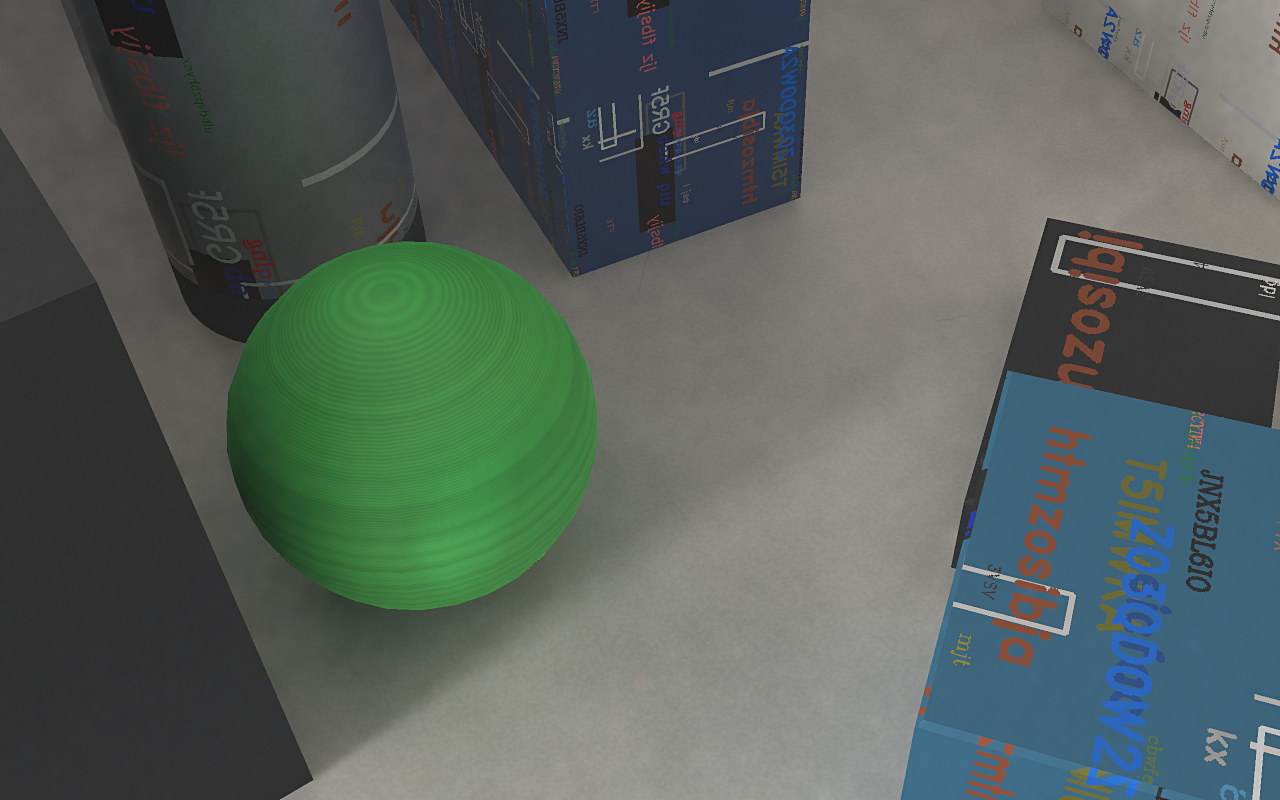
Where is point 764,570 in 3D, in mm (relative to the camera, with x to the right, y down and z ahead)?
(24, 33, 282)

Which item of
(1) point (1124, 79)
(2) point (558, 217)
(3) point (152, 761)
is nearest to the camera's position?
(3) point (152, 761)

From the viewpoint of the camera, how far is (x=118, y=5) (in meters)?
0.265

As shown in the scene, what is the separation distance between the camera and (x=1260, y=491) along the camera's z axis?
0.651 feet

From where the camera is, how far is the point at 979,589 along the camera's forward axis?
0.622ft

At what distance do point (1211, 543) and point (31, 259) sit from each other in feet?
0.502

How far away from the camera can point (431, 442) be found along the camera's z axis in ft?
0.767

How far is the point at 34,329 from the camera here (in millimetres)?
166

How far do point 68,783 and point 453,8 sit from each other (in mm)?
208

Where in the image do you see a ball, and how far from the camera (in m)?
(411, 425), 0.233 m

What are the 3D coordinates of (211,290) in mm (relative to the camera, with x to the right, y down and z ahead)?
(-94, -24, 320)

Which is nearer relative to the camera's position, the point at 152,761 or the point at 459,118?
the point at 152,761

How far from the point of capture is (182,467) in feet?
1.003

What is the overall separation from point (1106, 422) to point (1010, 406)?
1.3cm

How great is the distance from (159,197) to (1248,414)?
22.2 centimetres

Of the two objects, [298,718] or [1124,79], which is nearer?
[298,718]

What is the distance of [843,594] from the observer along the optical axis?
0.910 ft

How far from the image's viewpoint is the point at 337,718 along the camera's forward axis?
0.866 ft
